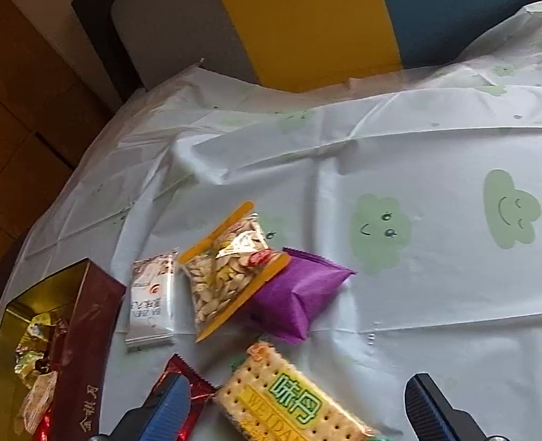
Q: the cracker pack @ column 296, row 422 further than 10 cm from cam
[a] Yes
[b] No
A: a
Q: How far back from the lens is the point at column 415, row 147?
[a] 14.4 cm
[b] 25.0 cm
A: b
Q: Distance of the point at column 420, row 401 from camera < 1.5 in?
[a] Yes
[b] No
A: b
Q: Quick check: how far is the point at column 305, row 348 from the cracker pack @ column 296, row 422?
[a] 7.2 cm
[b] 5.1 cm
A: b
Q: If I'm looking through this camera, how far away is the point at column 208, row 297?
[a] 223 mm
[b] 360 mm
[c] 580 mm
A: a
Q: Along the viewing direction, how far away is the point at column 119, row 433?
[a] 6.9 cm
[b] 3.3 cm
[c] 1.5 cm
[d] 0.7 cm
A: a
